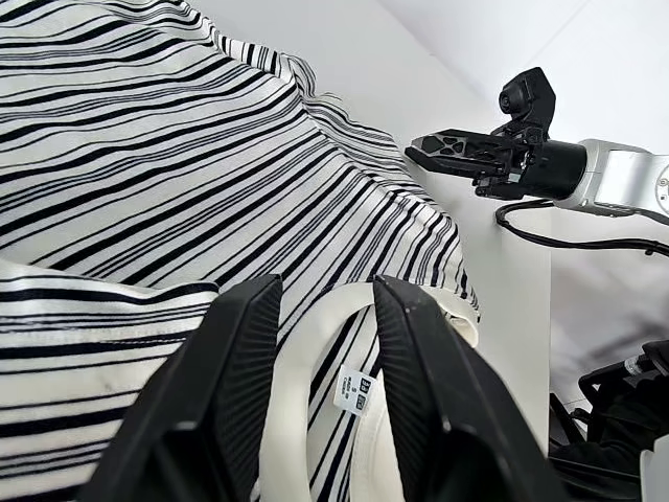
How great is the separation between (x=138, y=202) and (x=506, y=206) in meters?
0.40

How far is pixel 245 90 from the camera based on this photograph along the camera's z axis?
228 mm

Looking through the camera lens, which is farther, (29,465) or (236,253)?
(236,253)

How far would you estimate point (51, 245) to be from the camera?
11.5cm

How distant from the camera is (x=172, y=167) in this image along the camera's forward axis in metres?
0.17

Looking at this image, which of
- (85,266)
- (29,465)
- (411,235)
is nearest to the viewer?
(29,465)

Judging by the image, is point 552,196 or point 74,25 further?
point 552,196

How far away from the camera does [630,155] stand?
0.874ft

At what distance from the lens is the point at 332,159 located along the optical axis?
0.25 metres

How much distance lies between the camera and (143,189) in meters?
0.15

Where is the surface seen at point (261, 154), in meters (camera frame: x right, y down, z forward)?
(-0.049, -0.075, 0.207)

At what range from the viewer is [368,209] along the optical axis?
243 millimetres

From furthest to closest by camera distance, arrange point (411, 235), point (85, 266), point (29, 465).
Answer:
point (411, 235) > point (85, 266) > point (29, 465)

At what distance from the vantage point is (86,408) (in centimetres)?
9.5

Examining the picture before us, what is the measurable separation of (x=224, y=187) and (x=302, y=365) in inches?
4.23

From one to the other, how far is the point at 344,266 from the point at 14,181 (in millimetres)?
154

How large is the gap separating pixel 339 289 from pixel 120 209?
11.1 centimetres

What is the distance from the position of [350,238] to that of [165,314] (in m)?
0.13

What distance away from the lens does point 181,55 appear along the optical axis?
0.21m

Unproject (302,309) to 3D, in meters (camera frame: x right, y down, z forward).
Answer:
(-0.018, 0.021, 0.164)

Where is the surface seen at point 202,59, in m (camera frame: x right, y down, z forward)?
(-0.091, -0.142, 0.215)

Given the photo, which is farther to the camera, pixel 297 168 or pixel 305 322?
pixel 297 168

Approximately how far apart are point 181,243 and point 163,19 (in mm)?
183
